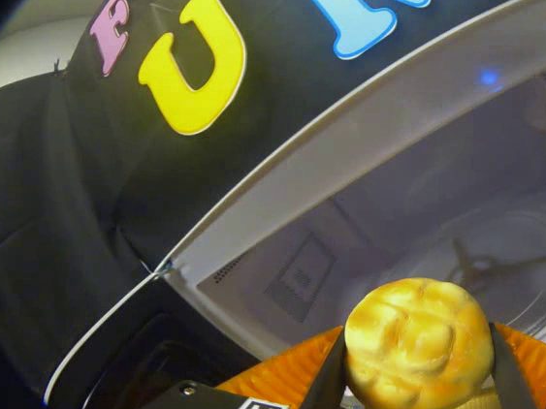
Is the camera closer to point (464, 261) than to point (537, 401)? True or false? False
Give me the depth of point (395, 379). 9.6 centimeters
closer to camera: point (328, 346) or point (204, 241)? Point (328, 346)
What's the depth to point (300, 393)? 8.6 centimeters
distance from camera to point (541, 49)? 6.8 centimeters
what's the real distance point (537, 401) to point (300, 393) 7.2 centimeters
